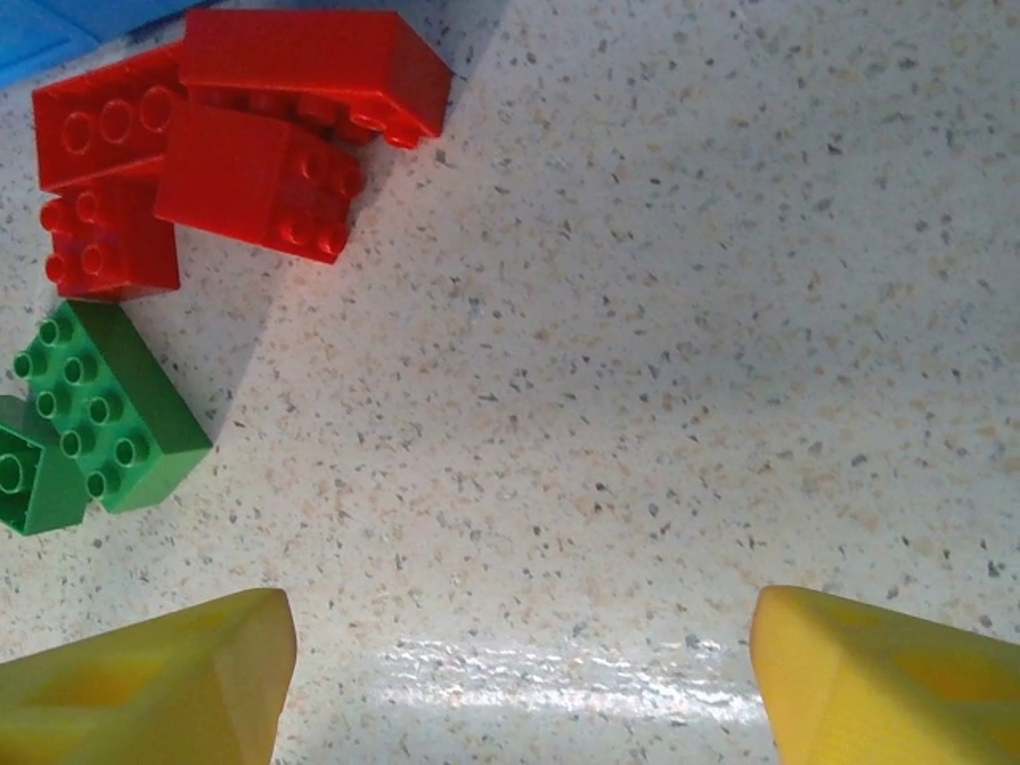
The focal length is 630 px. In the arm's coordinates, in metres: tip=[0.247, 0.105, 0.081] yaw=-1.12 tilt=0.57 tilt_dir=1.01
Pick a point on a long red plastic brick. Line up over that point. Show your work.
Long red plastic brick: pixel (104, 118)
Where the gripper would land: (610, 527)
Error right in the image ≈ -0.146 m
Error up in the image ≈ 0.118 m
Image right, in the arm's axes = (cos(yaw), sin(yaw)) = (cos(-1.12), sin(-1.12)) = (0.436, -0.900)
Image up, in the arm's axes = (-sin(yaw), cos(yaw)) = (0.900, 0.436)
Move = error right × image right + error up × image up = -0.146 × (0.436, -0.900) + 0.118 × (0.900, 0.436) = (0.043, 0.183) m
Target = tip + move = (0.247, 0.105) + (0.043, 0.183) = (0.290, 0.288) m
Length of the move = √(0.043² + 0.183²) = 0.188 m
Lined up before the move (within 0.02 m)? 0.188 ≥ 0.02, so no
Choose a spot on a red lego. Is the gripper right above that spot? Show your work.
Red lego: pixel (252, 179)
Where the gripper would land: (610, 527)
Error right in the image ≈ -0.083 m
Error up in the image ≈ 0.089 m
Image right, in the arm's axes = (cos(yaw), sin(yaw)) = (cos(-1.12), sin(-1.12)) = (0.436, -0.900)
Image up, in the arm's axes = (-sin(yaw), cos(yaw)) = (0.900, 0.436)
Move = error right × image right + error up × image up = -0.083 × (0.436, -0.900) + 0.089 × (0.900, 0.436) = (0.044, 0.114) m
Target = tip + move = (0.247, 0.105) + (0.044, 0.114) = (0.291, 0.219) m
Length of the move = √(0.044² + 0.114²) = 0.122 m
Lined up (within 0.02 m)? 0.122 ≥ 0.02, so no
